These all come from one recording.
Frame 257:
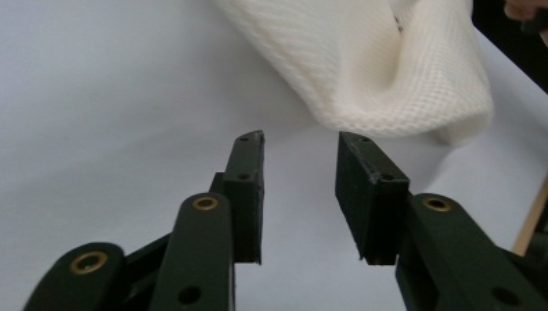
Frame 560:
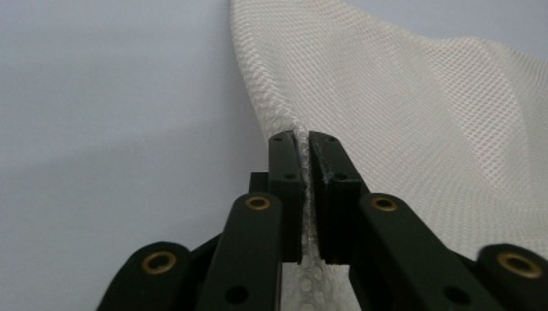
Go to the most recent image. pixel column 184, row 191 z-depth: 15.1 centimeters.
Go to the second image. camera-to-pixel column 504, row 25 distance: 36.6 centimeters.
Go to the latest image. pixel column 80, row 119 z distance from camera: 14.9 centimeters.
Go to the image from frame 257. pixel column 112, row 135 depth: 19.5 centimeters.
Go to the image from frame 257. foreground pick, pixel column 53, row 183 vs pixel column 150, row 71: Pixel column 53, row 183.
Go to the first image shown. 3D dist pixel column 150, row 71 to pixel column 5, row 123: 9.5 centimeters.
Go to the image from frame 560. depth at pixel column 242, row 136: 17.4 centimeters.
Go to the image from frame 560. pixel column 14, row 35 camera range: 15.5 centimeters.
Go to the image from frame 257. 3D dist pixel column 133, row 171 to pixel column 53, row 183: 4.3 centimeters.
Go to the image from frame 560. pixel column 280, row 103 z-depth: 13.4 centimeters.
